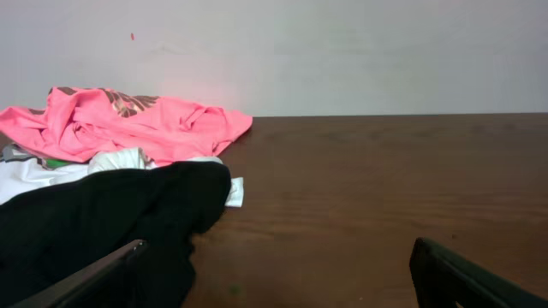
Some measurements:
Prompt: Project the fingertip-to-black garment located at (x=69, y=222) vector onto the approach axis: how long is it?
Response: Close to 135 millimeters.

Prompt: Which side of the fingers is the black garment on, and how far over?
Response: I'd say 195 millimeters to the left.

